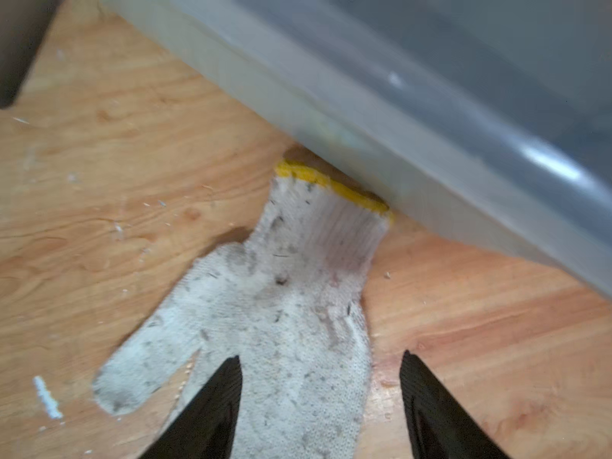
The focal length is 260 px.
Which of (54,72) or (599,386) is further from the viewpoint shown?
(54,72)

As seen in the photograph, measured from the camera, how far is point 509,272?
0.15 m

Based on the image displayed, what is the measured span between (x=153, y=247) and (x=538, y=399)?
249 millimetres

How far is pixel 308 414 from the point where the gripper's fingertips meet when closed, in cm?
8.0

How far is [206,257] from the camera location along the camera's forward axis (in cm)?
15.5

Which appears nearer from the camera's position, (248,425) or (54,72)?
(248,425)

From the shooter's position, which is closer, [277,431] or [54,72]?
[277,431]

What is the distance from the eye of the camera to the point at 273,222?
15.2 centimetres

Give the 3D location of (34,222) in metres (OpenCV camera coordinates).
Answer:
(-0.170, -0.004, 0.172)

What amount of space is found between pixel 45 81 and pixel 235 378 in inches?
8.46

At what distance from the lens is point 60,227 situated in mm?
171

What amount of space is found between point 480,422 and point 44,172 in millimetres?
305

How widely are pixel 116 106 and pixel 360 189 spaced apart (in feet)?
0.54

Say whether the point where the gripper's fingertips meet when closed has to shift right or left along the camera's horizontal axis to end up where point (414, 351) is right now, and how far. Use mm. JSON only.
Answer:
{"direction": "right", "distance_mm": 59}

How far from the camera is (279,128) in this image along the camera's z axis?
0.516ft

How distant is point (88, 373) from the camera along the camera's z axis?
0.17 metres

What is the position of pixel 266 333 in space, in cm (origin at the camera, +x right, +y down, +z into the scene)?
(-2.3, 5.6, 15.3)

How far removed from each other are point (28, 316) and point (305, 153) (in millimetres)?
196

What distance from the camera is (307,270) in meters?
0.16

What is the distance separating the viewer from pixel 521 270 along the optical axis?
0.15 m

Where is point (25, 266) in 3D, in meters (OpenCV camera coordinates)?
(-0.175, 0.021, 0.172)

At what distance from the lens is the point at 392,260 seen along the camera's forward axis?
0.509 ft

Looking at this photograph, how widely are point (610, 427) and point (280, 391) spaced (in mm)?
196

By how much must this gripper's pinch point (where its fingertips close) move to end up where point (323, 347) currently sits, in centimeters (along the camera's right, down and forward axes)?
(0.4, 1.6, 5.7)

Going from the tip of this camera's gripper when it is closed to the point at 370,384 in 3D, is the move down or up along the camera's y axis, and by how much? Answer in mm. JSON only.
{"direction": "down", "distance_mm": 38}
